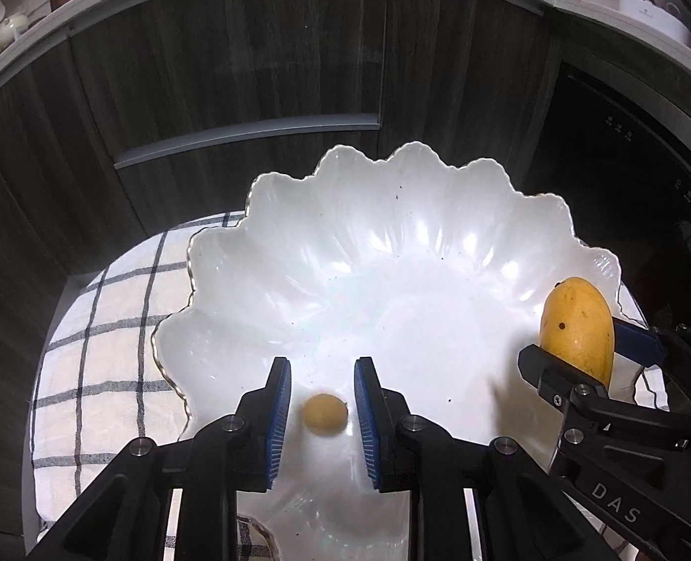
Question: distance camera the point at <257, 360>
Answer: About 167 mm

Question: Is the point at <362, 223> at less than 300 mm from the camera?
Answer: Yes

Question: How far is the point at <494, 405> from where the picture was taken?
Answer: About 166 mm

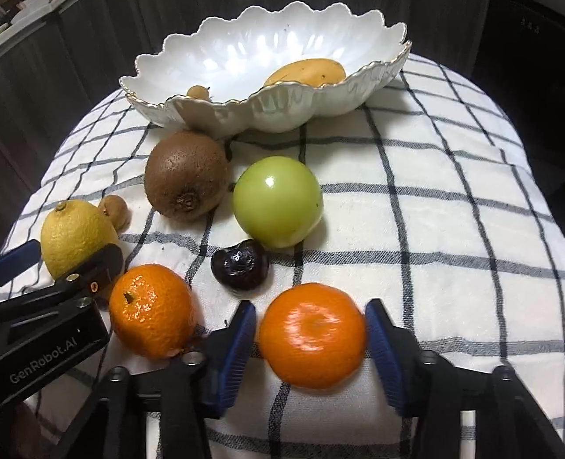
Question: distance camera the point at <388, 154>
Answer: About 190 mm

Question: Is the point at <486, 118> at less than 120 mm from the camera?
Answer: No

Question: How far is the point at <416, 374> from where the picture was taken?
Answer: About 68 mm

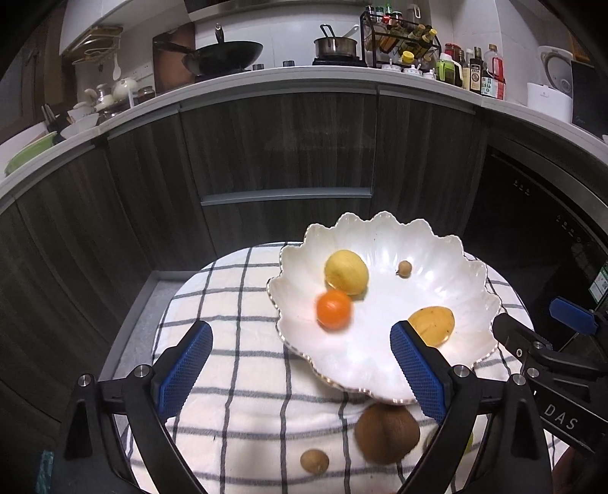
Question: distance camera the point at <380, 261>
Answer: About 356 mm

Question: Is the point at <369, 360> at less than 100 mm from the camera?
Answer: No

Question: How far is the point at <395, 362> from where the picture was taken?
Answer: About 232 mm

